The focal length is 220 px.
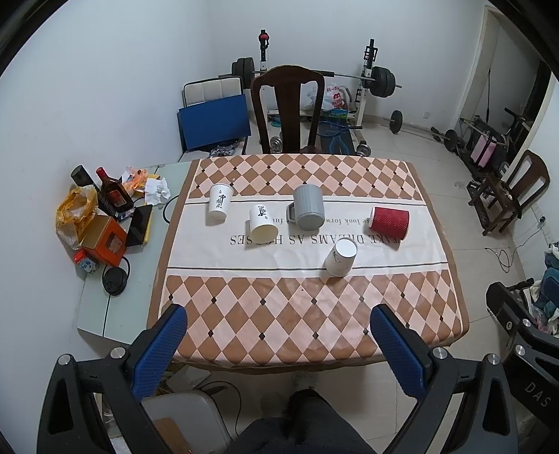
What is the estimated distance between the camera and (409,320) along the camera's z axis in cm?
47.0

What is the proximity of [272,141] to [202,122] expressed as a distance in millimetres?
758

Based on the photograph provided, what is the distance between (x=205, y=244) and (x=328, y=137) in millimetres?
1689

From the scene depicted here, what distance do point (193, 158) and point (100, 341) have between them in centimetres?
117.9

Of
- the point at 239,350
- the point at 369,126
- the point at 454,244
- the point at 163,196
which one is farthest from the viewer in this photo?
the point at 369,126

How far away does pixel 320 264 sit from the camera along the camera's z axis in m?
0.57

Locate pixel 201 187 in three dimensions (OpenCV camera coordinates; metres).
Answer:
(-0.274, -0.141, 0.742)

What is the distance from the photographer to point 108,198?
61.3 cm

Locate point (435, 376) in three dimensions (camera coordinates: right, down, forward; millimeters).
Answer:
(56, 52, 51)

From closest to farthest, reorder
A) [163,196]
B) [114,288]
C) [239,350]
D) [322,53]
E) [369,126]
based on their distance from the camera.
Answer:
[239,350], [114,288], [163,196], [322,53], [369,126]

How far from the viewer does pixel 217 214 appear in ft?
2.06

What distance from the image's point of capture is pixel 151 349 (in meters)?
0.07

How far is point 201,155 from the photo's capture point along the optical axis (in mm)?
1349

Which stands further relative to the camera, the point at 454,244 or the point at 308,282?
the point at 454,244

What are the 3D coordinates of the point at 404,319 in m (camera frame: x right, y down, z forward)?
(0.324, 0.233, 0.472)

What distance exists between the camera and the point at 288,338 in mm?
464

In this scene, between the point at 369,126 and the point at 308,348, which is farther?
the point at 369,126

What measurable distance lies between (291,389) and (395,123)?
2845 millimetres

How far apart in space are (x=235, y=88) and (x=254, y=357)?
148.3 centimetres

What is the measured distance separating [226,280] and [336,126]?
6.338 feet

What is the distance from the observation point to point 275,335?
0.47 m

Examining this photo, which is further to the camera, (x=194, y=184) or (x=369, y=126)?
(x=369, y=126)

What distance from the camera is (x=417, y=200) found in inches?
27.70
